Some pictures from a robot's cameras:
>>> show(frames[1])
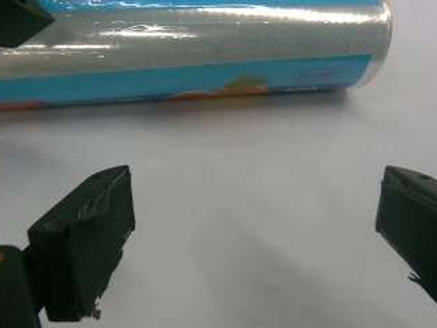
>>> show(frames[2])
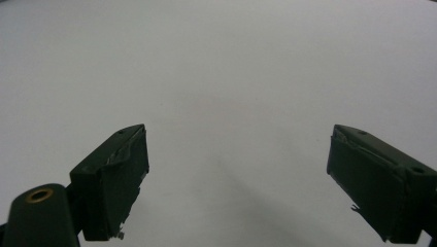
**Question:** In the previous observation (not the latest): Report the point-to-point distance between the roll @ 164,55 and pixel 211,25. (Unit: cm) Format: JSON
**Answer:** {"estimate_cm": 2.7}

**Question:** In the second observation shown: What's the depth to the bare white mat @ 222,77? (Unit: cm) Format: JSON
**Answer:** {"estimate_cm": 19.0}

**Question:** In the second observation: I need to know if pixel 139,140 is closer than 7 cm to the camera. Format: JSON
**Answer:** {"estimate": false}

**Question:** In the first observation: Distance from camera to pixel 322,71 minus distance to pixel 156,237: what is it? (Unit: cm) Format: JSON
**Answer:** {"estimate_cm": 2.9}

